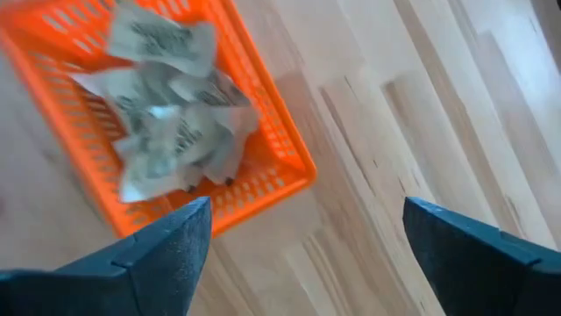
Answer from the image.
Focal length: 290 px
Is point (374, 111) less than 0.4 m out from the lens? yes
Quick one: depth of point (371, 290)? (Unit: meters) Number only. 0.240
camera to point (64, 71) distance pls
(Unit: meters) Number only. 0.170
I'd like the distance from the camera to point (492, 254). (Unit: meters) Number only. 0.067
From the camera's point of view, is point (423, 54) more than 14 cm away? yes
